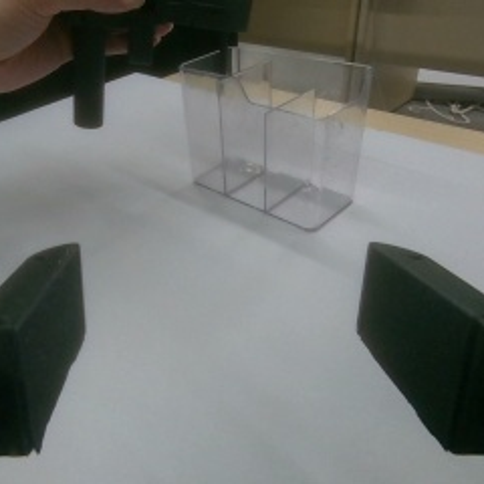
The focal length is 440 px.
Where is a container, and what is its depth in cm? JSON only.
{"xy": [275, 130], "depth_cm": 29.1}
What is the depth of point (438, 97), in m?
2.054
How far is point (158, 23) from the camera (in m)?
0.286
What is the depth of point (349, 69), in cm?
29.5
